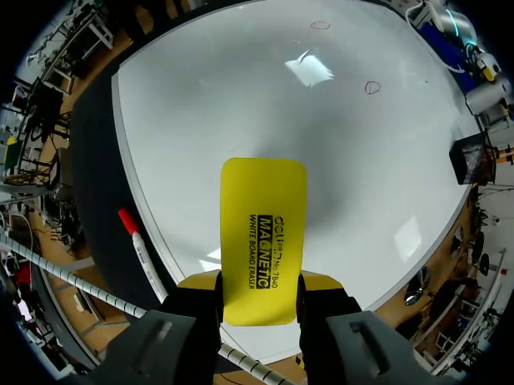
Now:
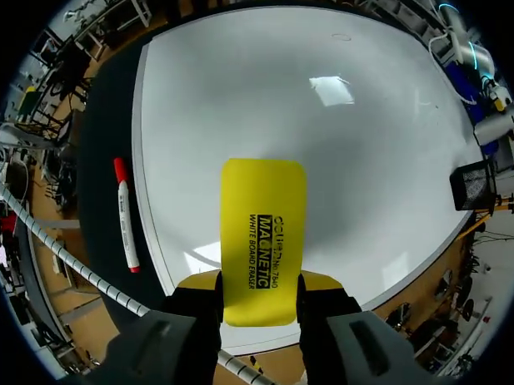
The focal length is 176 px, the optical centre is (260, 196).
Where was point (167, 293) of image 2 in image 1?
hidden
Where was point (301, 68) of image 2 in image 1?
[276, 55]
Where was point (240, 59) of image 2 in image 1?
[211, 58]
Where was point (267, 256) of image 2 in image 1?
moved
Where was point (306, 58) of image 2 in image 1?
[278, 43]
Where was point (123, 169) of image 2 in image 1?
[122, 197]
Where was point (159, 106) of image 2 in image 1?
[141, 123]
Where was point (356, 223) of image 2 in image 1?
[357, 201]
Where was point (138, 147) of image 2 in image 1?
[131, 169]
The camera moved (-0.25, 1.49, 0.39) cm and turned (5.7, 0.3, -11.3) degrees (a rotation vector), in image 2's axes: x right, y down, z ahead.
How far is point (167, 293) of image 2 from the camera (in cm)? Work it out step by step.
Same point in image 1: hidden, so can't triangulate
Depth ≈ 16.3 cm
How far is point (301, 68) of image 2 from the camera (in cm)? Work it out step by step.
Same point in image 1: (276, 55)
Lens distortion: too large to triangulate
Depth ≈ 19.1 cm
